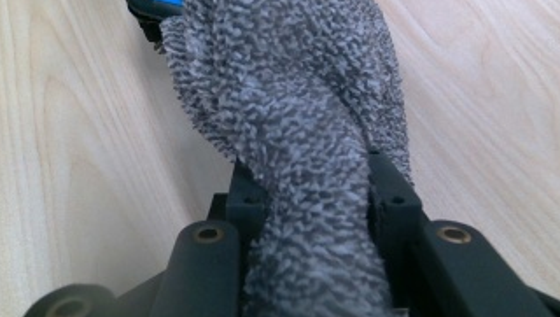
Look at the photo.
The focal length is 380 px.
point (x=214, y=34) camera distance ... 9.7 cm
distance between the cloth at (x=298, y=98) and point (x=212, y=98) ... 2.3 cm
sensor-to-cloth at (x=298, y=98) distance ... 9.2 cm
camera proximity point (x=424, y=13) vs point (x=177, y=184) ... Point (x=177, y=184)
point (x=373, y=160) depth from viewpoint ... 9.6 cm
